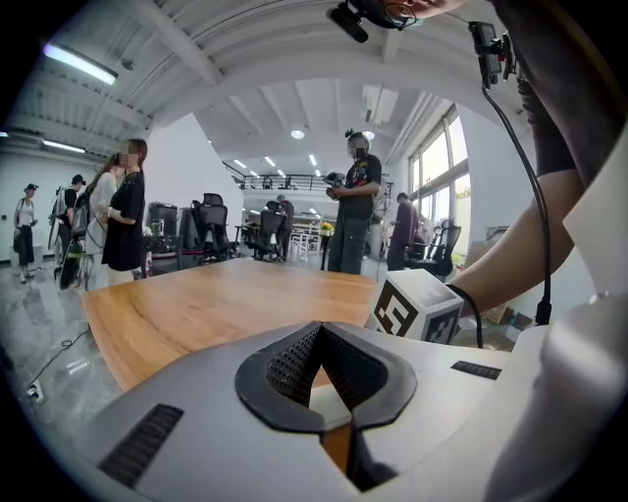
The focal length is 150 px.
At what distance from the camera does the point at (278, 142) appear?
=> 5695 mm.
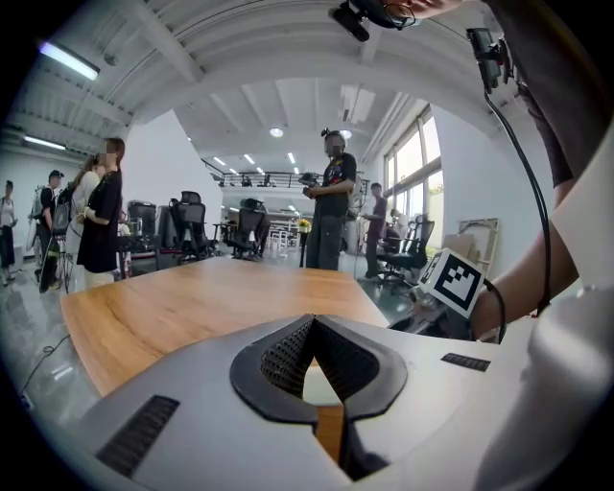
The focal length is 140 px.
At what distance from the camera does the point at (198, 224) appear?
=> 1663 mm.
